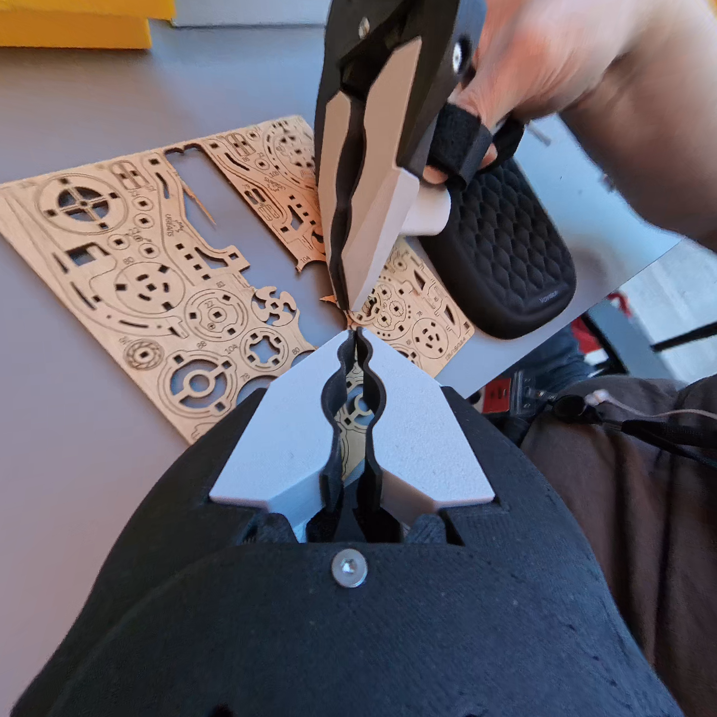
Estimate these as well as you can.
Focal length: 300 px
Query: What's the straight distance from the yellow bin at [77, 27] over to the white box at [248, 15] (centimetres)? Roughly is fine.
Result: 10
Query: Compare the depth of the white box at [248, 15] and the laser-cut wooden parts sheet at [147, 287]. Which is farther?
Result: white box
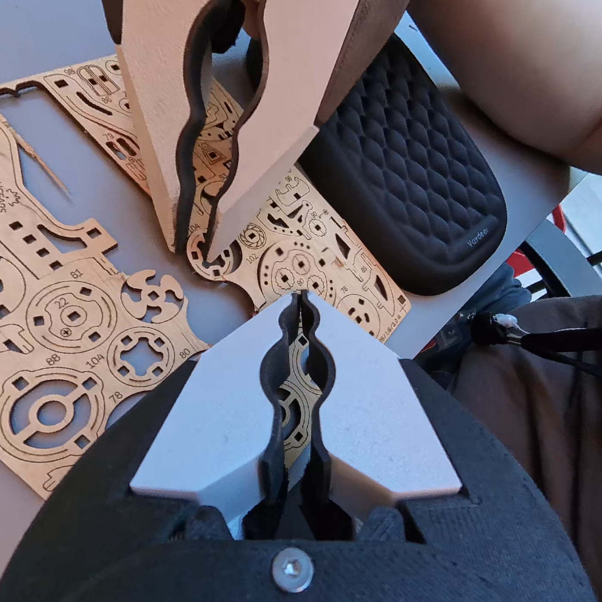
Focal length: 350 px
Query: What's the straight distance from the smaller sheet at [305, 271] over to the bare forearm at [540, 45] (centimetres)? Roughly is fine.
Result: 23
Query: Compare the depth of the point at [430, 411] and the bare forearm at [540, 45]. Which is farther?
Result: bare forearm at [540, 45]
